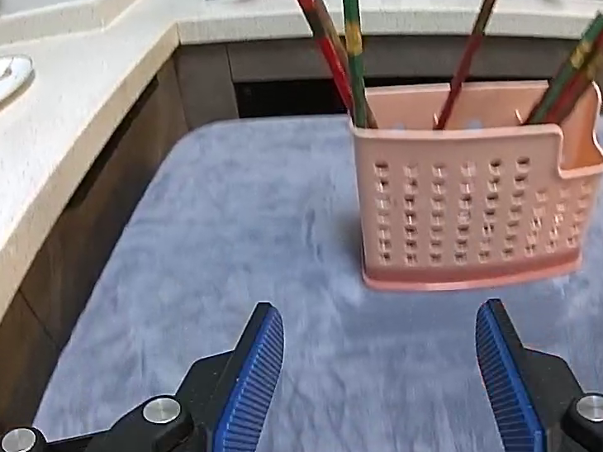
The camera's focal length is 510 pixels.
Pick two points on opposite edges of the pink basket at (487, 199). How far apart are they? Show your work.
Physical size ≈ 15.7 cm
Edge pixels: (476, 84), (491, 284)
Size in pixels = √((491 - 476)² + (284 - 84)²) = 201 px
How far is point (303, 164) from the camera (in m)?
0.535
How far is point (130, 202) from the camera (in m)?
0.611
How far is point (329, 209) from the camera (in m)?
0.475
